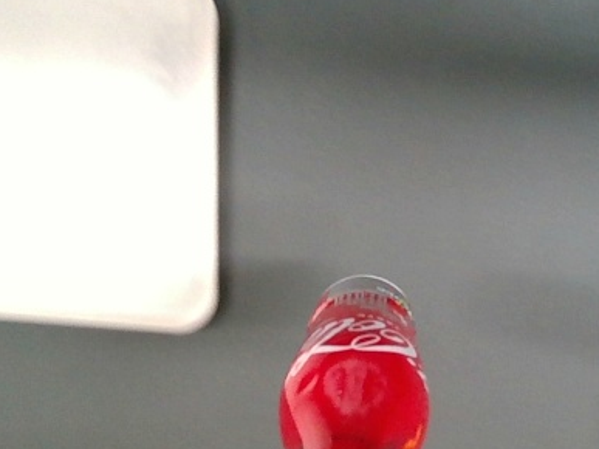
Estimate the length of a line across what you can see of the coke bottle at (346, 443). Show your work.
Actual size ~ 4.0 cm
Edges: (283, 443), (421, 445)
Size in pixels = sqrt((421 - 283)**2 + (445 - 443)**2) = 138 px
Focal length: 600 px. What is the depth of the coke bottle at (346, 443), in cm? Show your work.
Depth = focal length * actual size / size in pixels = 600 * 4.0 / 138 = 17.4 cm
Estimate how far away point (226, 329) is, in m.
0.481
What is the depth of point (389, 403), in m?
0.172
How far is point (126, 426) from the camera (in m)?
0.507
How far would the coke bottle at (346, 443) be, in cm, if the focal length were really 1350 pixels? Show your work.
Depth = focal length * actual size / size in pixels = 1350 * 4.0 / 138 = 39.1 cm
